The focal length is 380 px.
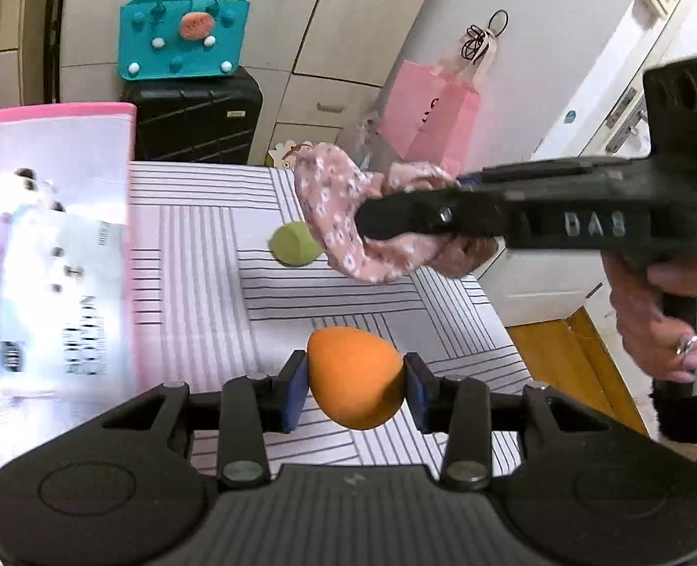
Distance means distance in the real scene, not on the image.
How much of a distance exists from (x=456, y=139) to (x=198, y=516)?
3.190 feet

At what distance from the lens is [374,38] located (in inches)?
40.79

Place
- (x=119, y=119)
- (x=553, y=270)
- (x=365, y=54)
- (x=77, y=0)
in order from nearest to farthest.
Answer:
(x=119, y=119) → (x=77, y=0) → (x=365, y=54) → (x=553, y=270)

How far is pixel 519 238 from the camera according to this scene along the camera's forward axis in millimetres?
118

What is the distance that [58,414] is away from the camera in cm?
17.9

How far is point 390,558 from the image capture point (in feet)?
0.139

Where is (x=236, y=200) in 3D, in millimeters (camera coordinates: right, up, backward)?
(-119, 87, -387)

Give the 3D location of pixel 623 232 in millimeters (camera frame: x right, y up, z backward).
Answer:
(87, 15, -97)

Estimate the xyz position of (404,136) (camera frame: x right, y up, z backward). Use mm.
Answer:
(159, 417, -1020)

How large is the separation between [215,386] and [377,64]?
3.952 ft

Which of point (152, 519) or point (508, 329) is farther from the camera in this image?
point (508, 329)

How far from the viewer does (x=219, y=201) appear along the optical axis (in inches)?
14.76

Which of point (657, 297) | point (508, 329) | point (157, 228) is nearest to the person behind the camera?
point (657, 297)

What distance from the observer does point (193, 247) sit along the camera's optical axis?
0.327m

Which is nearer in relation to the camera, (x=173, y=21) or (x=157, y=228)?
(x=157, y=228)

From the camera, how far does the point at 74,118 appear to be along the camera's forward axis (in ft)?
0.744

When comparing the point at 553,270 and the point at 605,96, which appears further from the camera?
the point at 553,270

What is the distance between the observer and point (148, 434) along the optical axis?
2.66 inches

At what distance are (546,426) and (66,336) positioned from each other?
25.6cm

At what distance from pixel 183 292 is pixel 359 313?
159 mm

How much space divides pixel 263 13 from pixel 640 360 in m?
1.111

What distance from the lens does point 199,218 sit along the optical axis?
0.351 metres

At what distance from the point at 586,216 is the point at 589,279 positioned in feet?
5.117
